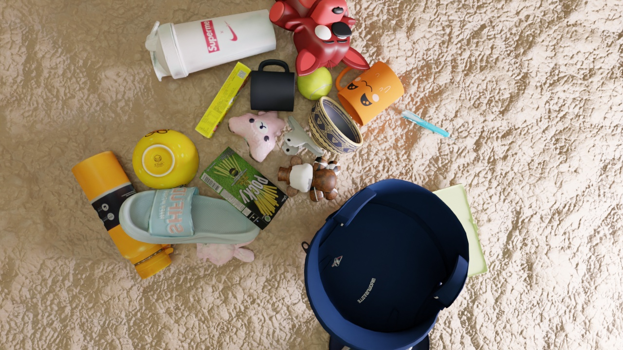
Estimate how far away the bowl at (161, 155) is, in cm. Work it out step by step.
Edges: (132, 158), (199, 158)
Physical span parallel to the image plane ~ 12.1 cm
Span in the image = 199 - 132 = 67 px
Focal length ~ 450 px
Distance from the camera = focal length * physical span / span in the image = 450 * 12.1 / 67 = 81.3 cm
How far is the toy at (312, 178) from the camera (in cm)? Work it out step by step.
Edges: (277, 178), (337, 178)
Physical span parallel to the image plane ~ 11.2 cm
Span in the image = 337 - 277 = 60 px
Distance from the camera = focal length * physical span / span in the image = 450 * 11.2 / 60 = 84.0 cm
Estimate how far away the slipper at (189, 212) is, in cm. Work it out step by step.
Edges: (120, 225), (257, 226)
Physical span parallel to the image plane ~ 24.1 cm
Span in the image = sqrt((257 - 120)**2 + (226 - 225)**2) = 137 px
Distance from the camera = focal length * physical span / span in the image = 450 * 24.1 / 137 = 79.2 cm
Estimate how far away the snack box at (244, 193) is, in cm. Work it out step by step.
Edges: (212, 161), (276, 214)
Physical span parallel to the image plane ~ 15.2 cm
Span in the image = sqrt((276 - 212)**2 + (214 - 161)**2) = 83 px
Distance from the camera = focal length * physical span / span in the image = 450 * 15.2 / 83 = 82.4 cm
